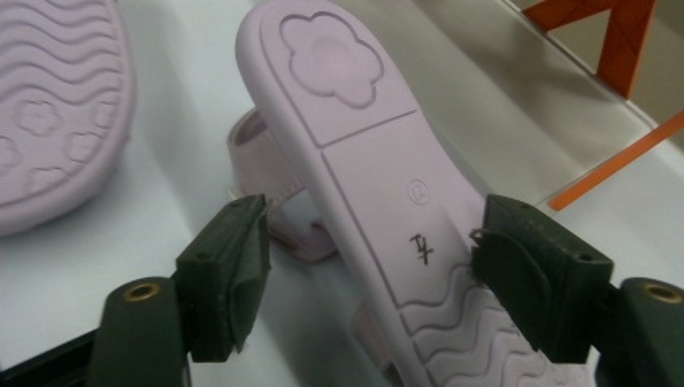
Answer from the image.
1. Depth-wise, how much farther is the surface at (229, 18) than the surface at (389, 329)? In mm, please.
About 146 mm
2. For the surface at (166, 76) and the surface at (655, 189), whose distance to the camera is larger?
The surface at (655, 189)
3. So how far away from us is the surface at (163, 99) in this picture? In mm, please.
About 174 mm
4. Based on this photo, what's the distance between the surface at (389, 329) and the surface at (166, 76)? In mm, please.
About 171 mm
5. Work out how far the surface at (229, 18) is from the surface at (460, 355). In mm, please.
About 233 mm
6. Which of the surface at (113, 137) and the surface at (460, 355) is the camera farther from?
The surface at (113, 137)
